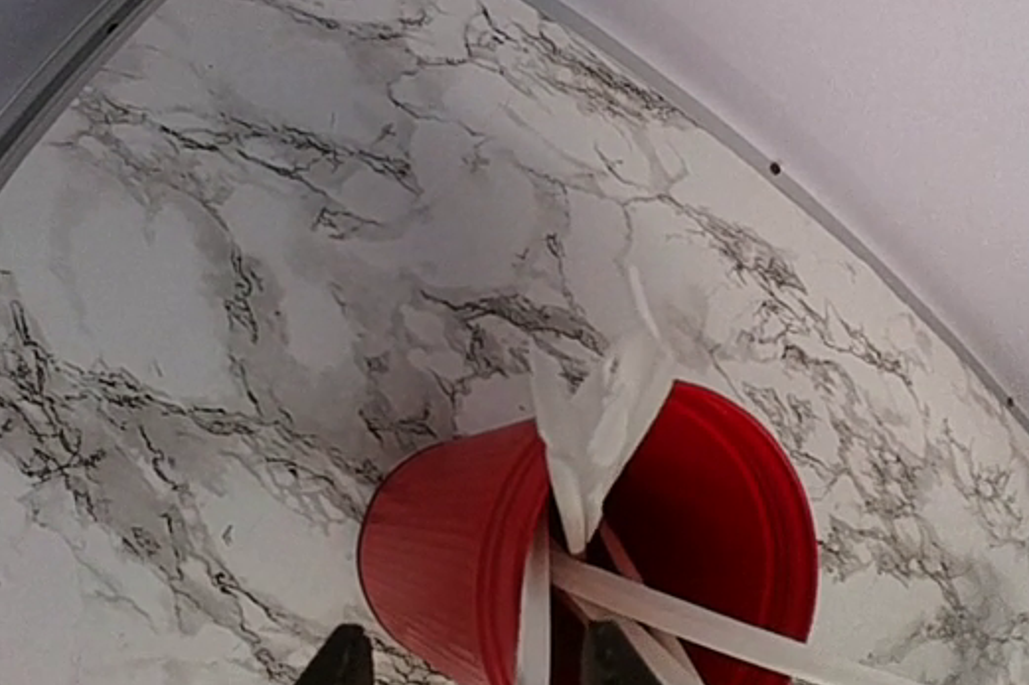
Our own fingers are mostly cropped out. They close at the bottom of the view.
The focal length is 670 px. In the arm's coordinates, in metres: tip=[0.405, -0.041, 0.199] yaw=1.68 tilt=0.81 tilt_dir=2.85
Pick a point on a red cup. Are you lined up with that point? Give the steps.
Red cup: pixel (455, 553)
Where the gripper would land if lowered straight down: (303, 557)
Offset right in the image ≈ 0.024 m
Offset up in the image ≈ 0.009 m
Image right, in the arm's axes = (cos(yaw), sin(yaw)) = (cos(1.68), sin(1.68)) = (-0.109, 0.994)
Image up, in the arm's axes = (-sin(yaw), cos(yaw)) = (-0.994, -0.109)
Move = offset right × image right + offset up × image up = 0.024 × (-0.109, 0.994) + 0.009 × (-0.994, -0.109) = (-0.012, 0.023) m
Goal = tip + move = (0.405, -0.041) + (-0.012, 0.023) = (0.393, -0.018) m
Distance to move = √((-0.012)² + 0.023²) = 0.026 m
Lined up (within 0.02 m)? 0.026 ≥ 0.02, so no
